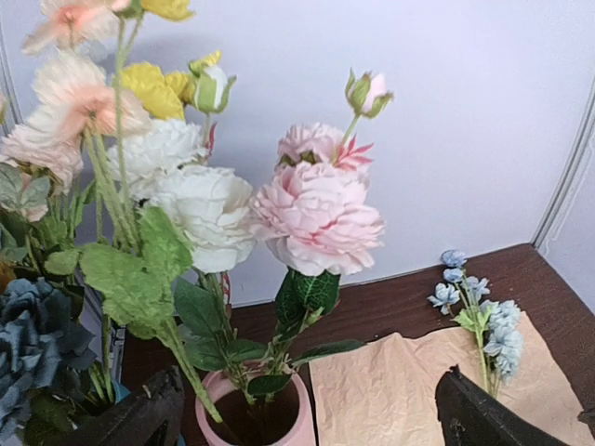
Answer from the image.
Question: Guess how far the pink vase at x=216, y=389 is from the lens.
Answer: Estimated at 9.3 inches.

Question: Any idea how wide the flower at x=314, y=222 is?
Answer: Maybe 2.7 inches.

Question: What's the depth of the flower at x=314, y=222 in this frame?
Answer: Roughly 5.8 inches.

